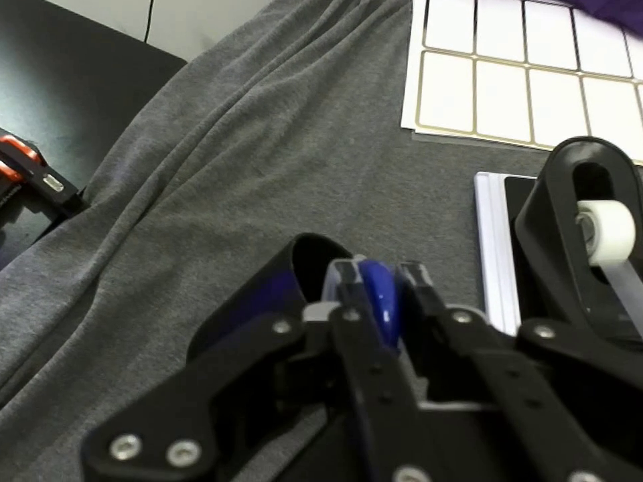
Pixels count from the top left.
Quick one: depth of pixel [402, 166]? 0.42 m
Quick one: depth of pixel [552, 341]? 0.12 m
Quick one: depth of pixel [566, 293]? 0.31 m
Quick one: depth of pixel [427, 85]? 0.46 m
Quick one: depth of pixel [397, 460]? 0.07 m
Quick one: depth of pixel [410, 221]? 0.39 m
